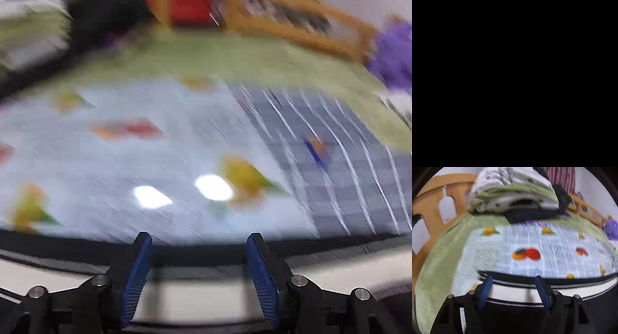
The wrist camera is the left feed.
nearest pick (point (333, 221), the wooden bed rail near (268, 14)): Point (333, 221)
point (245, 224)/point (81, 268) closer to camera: Point (81, 268)
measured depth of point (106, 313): 5.8 centimeters
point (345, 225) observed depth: 19.6 centimeters
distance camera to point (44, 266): 13.5 centimeters
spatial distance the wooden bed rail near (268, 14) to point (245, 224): 88.9 centimeters
